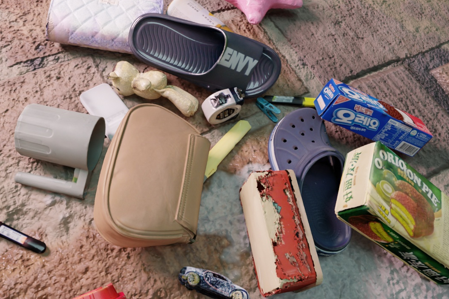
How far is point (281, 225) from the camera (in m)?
0.518
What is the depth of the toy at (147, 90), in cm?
66.0
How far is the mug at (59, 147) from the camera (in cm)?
56.8
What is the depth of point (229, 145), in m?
0.642
